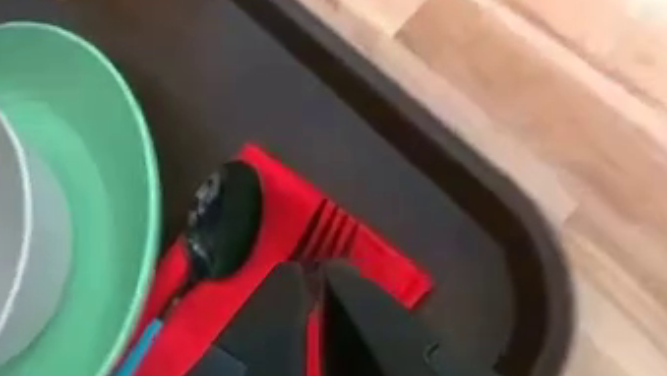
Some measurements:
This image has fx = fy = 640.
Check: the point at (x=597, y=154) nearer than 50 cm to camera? Yes.
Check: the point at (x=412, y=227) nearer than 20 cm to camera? No.
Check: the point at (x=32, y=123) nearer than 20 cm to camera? No.
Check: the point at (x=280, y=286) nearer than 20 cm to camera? Yes.
